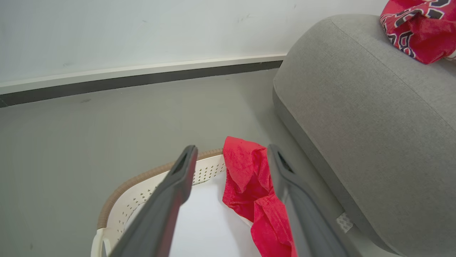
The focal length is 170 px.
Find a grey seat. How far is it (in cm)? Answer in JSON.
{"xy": [364, 102], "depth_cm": 33.2}
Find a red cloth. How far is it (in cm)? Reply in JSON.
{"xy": [249, 199], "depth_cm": 35.3}
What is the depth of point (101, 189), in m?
0.383
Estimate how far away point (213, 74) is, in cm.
66.6
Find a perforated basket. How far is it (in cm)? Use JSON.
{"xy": [130, 195], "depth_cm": 27.9}
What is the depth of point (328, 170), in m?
0.446
